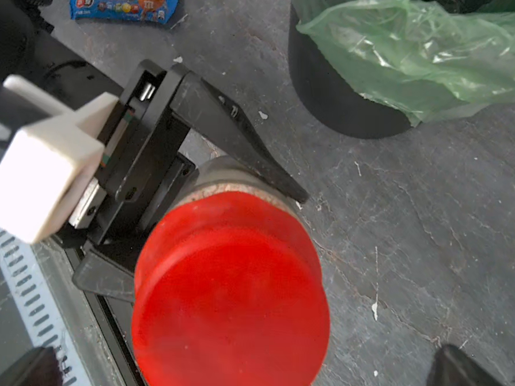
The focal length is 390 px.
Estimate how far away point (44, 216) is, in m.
0.121
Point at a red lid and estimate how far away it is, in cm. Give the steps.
Location: (230, 311)
Endpoints: (133, 307), (327, 307)
Size in the image = 327 - 133 = 194 px
True size: about 6.0 cm
Depth = focal length * true size / size in the image = 390 * 6.0 / 194 = 12.1 cm
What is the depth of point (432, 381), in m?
0.096
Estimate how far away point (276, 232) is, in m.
0.127
